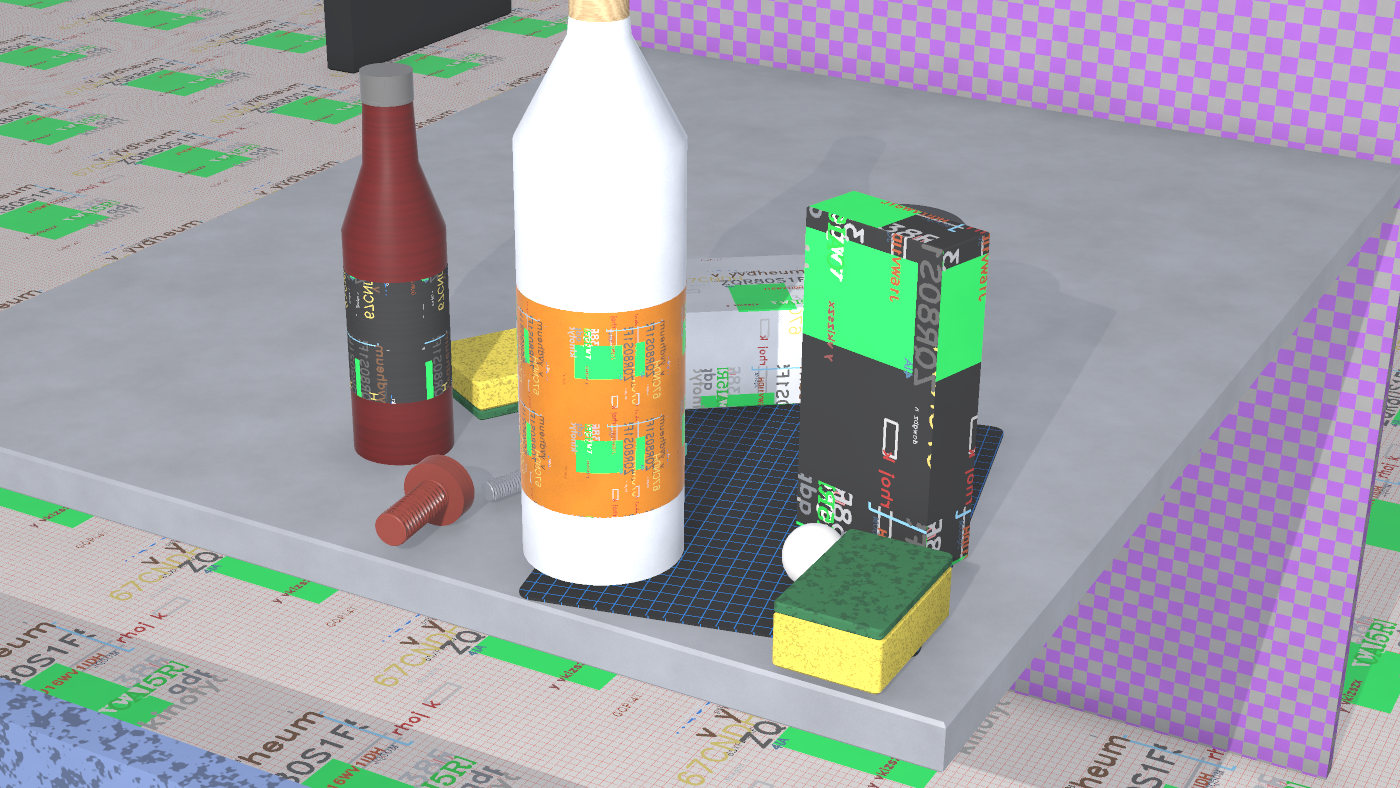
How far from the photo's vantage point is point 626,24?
1.065 meters

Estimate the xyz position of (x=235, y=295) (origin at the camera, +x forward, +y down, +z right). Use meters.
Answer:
(1.529, -0.069, -0.326)

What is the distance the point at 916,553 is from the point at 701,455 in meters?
0.222

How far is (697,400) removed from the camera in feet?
4.444

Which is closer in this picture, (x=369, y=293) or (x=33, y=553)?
(x=369, y=293)

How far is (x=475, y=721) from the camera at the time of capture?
214.9cm

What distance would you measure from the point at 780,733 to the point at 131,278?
861 mm

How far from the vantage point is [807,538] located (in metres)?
1.133

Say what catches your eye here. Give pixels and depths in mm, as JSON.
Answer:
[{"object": "sponge", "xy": [862, 610], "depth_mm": 1055}, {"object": "bolt", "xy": [427, 499], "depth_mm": 1188}]

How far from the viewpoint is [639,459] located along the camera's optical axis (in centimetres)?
112.6

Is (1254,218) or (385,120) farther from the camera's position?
(1254,218)

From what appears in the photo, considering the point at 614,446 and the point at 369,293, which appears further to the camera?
the point at 369,293

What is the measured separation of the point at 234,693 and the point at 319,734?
0.399 feet

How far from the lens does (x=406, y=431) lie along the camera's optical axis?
1.275m

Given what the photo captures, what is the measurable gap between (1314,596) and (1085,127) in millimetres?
487

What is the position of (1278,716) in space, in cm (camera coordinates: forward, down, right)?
(207.1, 30.7, 55.0)

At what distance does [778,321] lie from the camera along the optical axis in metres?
1.341

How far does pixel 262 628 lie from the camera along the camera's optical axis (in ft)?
7.576
